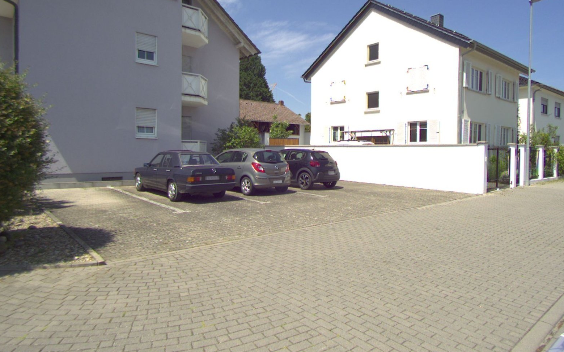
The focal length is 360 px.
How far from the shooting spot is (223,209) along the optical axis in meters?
8.71

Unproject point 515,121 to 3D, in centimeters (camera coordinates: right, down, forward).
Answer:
(1519, -344, 2314)

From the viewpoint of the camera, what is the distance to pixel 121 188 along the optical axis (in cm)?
1246

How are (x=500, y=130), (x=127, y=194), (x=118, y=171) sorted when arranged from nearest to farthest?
(x=127, y=194) < (x=118, y=171) < (x=500, y=130)

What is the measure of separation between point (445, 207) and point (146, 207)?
774 cm

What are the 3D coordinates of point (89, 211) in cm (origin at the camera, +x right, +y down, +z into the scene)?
(-436, 77, 819)

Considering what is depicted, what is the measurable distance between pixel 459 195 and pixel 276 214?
288 inches

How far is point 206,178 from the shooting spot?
9.67 metres

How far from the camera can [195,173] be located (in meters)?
9.47

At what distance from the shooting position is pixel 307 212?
335 inches

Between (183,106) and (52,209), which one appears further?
(183,106)

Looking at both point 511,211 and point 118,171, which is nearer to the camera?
point 511,211

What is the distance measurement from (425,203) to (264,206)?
15.1 feet

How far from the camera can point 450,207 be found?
31.6 feet

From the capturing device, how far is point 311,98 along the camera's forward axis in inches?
1001

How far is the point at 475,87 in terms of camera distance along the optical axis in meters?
18.7

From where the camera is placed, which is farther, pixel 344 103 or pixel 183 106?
pixel 344 103

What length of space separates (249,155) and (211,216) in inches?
161

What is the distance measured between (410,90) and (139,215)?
16.6 meters

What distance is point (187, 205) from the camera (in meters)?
9.26

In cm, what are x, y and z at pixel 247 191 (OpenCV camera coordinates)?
(-110, 47, 1149)

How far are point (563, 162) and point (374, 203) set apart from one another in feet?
53.8

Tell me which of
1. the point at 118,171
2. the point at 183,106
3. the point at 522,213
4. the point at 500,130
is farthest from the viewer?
the point at 500,130
